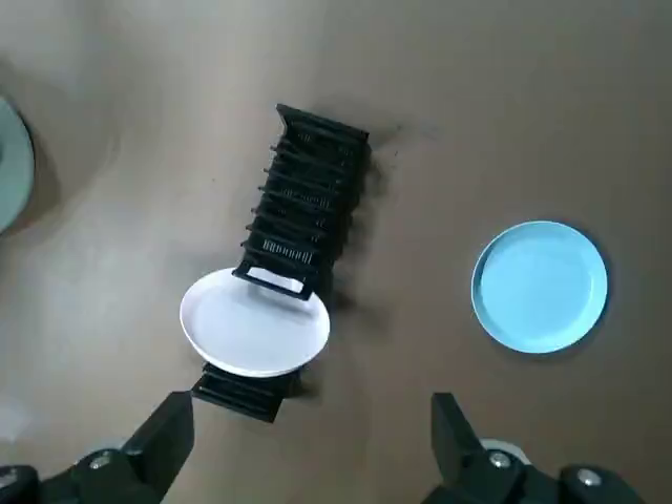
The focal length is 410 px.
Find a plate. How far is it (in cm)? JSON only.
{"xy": [540, 282], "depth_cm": 57.1}
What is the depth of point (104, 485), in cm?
8.7
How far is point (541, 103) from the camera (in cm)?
55.3
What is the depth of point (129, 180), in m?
0.601
